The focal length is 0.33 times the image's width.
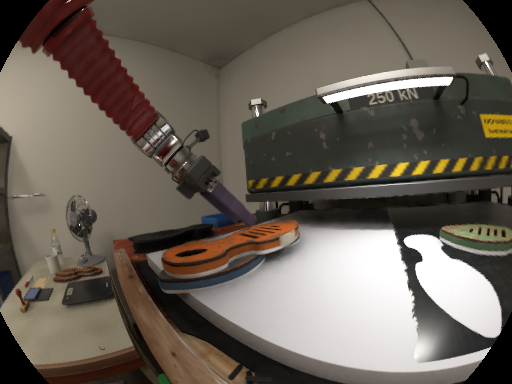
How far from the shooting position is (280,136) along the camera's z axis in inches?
17.04

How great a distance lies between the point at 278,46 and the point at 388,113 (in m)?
1.608

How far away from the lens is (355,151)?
31.3 cm

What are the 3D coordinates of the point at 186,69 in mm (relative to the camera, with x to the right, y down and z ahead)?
(-777, -1370, 1447)

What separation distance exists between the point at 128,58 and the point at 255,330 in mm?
2015

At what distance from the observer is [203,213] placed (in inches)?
63.45

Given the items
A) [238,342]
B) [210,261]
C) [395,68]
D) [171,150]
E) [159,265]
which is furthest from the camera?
[395,68]

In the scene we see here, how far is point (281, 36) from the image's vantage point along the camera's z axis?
1.196 meters

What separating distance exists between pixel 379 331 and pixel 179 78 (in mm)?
2063

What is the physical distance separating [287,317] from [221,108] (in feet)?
6.737

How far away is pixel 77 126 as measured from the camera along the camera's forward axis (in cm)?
70.1

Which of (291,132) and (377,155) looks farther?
(291,132)

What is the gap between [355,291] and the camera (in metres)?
0.128

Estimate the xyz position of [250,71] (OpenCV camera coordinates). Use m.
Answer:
(-0.058, -1.274, 1.487)

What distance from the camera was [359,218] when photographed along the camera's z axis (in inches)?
17.41

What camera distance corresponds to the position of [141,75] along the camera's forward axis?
107.5 cm

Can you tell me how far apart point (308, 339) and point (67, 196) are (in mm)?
1497

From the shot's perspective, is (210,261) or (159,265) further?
(159,265)

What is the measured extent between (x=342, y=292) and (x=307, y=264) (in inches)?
3.22

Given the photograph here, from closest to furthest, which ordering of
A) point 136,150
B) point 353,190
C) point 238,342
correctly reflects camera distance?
1. point 238,342
2. point 353,190
3. point 136,150

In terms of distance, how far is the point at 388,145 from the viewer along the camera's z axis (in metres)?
0.263

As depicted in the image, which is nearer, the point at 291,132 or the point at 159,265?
the point at 159,265

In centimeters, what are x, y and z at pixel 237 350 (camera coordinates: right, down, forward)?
(-1.6, 13.3, 9.8)
